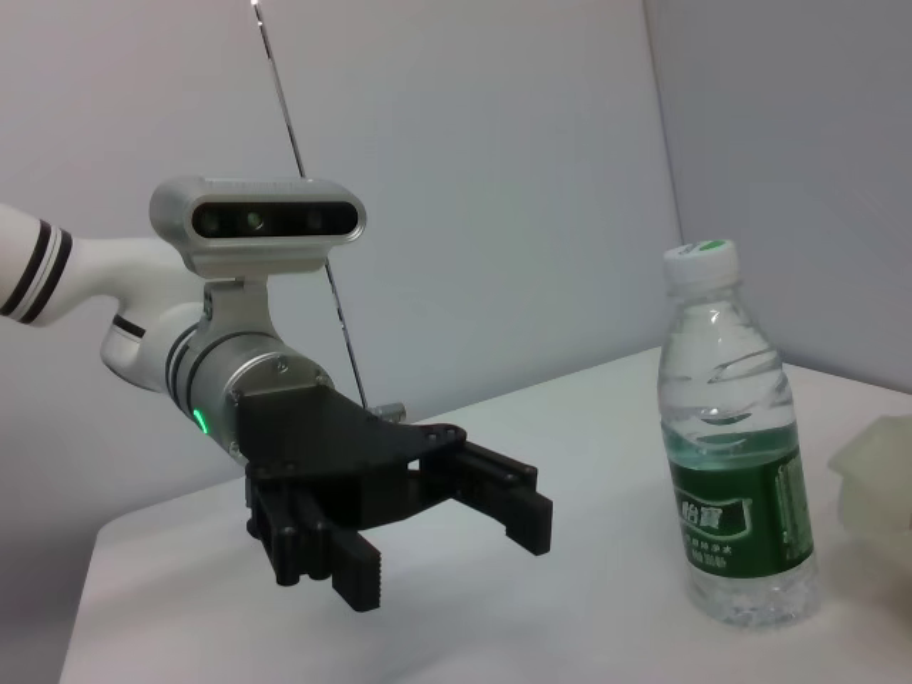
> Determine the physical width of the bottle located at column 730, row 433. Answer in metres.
approx. 0.056 metres
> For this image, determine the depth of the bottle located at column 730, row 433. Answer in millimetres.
approx. 376 millimetres
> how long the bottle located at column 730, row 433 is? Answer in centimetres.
approx. 17.7 centimetres
